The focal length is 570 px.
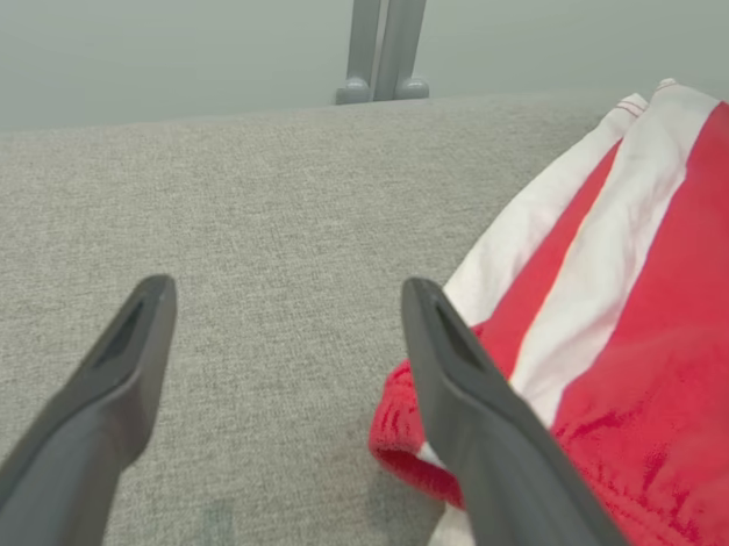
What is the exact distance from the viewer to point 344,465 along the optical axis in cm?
16.7

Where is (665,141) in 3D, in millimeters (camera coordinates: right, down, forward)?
(136, -61, 280)

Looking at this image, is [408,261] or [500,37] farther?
[500,37]

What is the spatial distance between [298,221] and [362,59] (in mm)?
454

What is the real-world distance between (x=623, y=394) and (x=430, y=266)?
0.09m

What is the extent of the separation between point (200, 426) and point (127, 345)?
9.3 cm

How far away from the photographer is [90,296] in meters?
0.20

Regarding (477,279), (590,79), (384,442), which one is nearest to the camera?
(384,442)

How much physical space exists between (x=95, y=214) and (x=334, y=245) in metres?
0.11

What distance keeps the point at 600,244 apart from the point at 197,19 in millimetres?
490

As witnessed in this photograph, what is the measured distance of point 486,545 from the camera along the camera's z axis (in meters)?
0.07

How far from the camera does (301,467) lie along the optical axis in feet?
0.54

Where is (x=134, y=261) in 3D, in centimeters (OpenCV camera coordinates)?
(-9.2, -0.5, 21.7)

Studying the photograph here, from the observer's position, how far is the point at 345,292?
0.712 feet

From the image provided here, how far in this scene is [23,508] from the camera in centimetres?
5.8

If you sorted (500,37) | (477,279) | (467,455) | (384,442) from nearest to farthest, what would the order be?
(467,455)
(384,442)
(477,279)
(500,37)

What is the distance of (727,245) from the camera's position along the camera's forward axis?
0.22 meters

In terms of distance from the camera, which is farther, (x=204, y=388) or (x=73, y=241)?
(x=73, y=241)

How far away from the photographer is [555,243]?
0.719 ft

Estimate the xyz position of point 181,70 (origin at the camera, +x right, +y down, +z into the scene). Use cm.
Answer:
(-19.5, -22.0, 58.3)

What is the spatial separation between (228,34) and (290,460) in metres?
0.53

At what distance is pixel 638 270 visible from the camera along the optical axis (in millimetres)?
210
